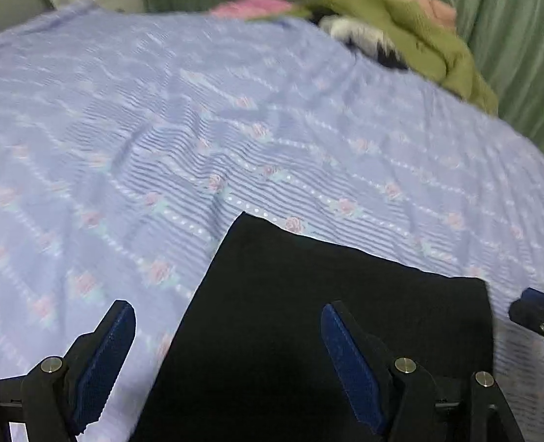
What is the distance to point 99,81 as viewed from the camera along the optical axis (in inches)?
15.46

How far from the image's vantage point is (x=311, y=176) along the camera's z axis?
31.9 cm

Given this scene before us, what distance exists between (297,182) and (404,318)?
0.170 metres

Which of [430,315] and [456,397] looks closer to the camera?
[456,397]

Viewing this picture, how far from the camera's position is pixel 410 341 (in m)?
0.224

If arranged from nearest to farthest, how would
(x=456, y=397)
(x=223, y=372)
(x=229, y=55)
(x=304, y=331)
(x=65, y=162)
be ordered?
(x=456, y=397), (x=223, y=372), (x=304, y=331), (x=65, y=162), (x=229, y=55)

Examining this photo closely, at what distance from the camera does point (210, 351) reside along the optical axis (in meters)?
0.202

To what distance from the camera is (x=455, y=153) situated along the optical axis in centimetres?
38.4

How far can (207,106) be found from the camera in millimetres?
364

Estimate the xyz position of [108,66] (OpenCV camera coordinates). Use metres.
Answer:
(-0.277, -0.277, 0.423)

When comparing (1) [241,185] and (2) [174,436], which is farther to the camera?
(1) [241,185]

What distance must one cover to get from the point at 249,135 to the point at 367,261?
192 millimetres

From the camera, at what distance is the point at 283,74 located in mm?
423

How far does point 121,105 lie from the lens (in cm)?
35.5

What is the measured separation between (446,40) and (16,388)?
0.865m

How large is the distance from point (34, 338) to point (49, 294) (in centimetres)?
4.4

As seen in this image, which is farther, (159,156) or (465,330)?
(159,156)

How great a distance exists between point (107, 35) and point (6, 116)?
0.328 metres

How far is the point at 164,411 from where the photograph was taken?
167mm

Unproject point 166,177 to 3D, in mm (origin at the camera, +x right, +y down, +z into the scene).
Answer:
(-108, -45, 294)

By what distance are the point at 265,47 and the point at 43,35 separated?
74.2cm

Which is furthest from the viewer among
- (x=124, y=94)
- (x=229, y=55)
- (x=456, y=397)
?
(x=229, y=55)

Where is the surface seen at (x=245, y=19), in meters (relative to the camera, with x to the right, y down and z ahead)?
(-0.044, -0.449, 0.565)
